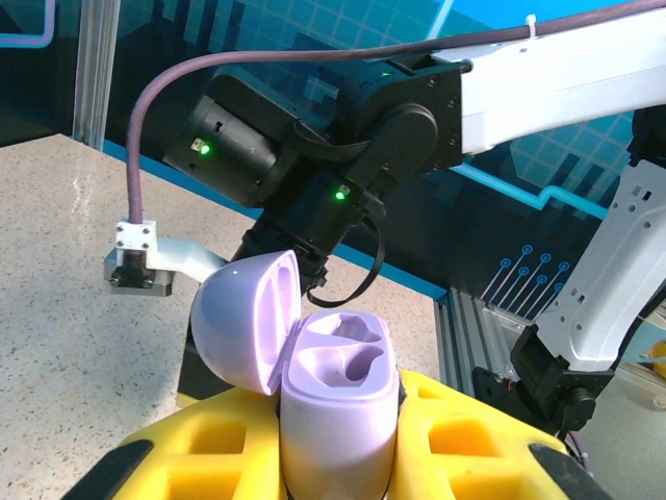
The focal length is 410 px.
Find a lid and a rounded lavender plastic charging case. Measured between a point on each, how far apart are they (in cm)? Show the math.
Lid: at (246, 307), depth ≈ 6.8 cm
Rounded lavender plastic charging case: at (331, 358), depth ≈ 7.3 cm
Gap across the image ≈ 1.7 cm
Depth gap = 7.3 − 6.8 = 0.5 cm
Total distance = √(gap across the image² + depth gap²) = √(1.7² + 0.5²) = 1.8 cm
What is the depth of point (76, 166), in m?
0.625
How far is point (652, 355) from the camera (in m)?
0.776
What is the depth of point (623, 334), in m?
0.377
